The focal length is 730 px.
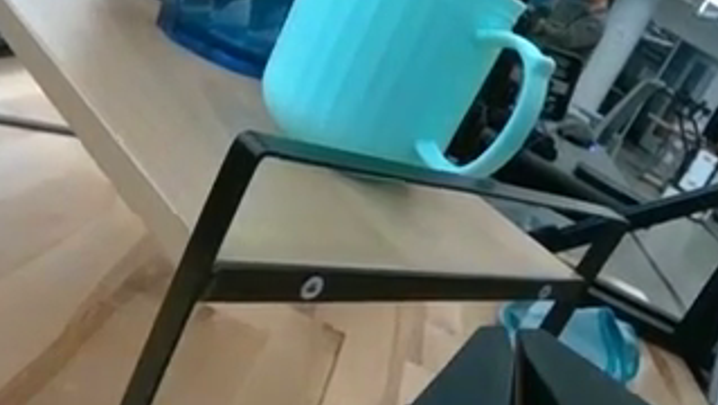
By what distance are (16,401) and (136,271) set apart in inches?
5.16

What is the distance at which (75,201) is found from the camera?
0.493 m

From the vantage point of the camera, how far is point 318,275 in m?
0.197

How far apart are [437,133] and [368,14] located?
0.177ft

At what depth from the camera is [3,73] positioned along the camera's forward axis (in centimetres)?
61.4

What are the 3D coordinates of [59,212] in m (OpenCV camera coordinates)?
(-0.182, 0.007, 0.474)

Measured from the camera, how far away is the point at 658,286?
0.858 meters

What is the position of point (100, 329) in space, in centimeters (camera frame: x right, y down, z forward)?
(-13.2, 6.6, 39.2)

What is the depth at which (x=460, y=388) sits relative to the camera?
0.264 ft

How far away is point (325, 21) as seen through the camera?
0.279m

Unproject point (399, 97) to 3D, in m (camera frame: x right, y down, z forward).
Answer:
(0.016, -0.039, 0.277)

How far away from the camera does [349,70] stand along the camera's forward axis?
27.8 cm

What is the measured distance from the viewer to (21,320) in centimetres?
37.5

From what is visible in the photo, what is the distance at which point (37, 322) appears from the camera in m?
0.378
